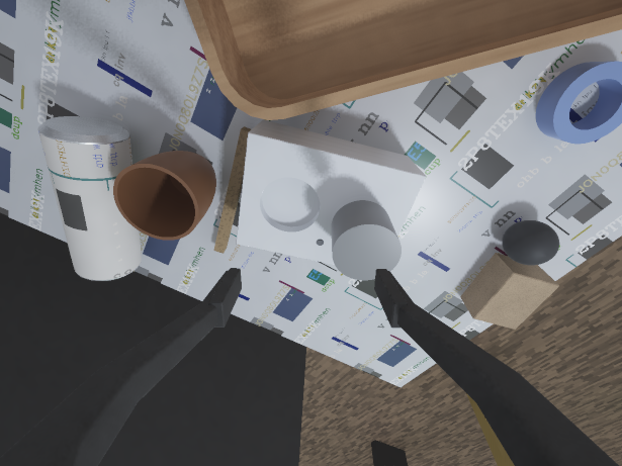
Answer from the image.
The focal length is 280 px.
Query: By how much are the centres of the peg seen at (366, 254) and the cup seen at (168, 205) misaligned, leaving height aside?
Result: 6 inches
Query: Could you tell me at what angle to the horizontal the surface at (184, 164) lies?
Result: 87°
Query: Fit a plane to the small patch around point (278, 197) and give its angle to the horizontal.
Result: 0°
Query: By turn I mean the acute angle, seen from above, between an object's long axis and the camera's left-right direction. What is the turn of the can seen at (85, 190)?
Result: 76°
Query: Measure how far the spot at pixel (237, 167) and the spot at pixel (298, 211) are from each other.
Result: 3 inches
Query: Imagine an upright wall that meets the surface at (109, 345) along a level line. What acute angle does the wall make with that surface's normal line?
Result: 90°
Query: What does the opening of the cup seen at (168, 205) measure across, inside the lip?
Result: 2 inches
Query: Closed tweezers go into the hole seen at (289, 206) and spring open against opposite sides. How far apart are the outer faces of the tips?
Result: 2 inches
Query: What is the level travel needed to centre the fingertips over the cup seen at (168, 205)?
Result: 4 inches
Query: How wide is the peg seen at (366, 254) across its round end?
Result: 2 inches
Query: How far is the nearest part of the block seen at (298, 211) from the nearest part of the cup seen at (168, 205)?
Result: 1 inch
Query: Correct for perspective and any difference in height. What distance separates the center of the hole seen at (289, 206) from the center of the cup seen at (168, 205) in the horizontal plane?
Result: 4 inches
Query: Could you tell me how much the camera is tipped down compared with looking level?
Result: 59°
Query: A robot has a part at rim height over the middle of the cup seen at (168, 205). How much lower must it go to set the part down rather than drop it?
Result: 2 inches
